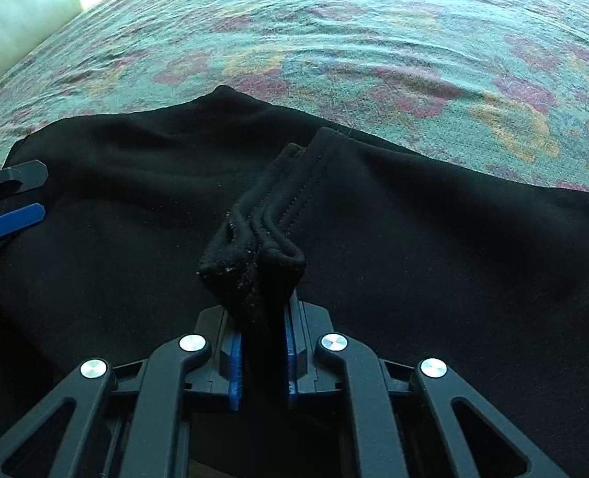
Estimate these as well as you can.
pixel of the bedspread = <369, 9>
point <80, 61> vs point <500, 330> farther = point <80, 61>
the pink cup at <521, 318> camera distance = can't see any pink cup
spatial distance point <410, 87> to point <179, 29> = 371 mm
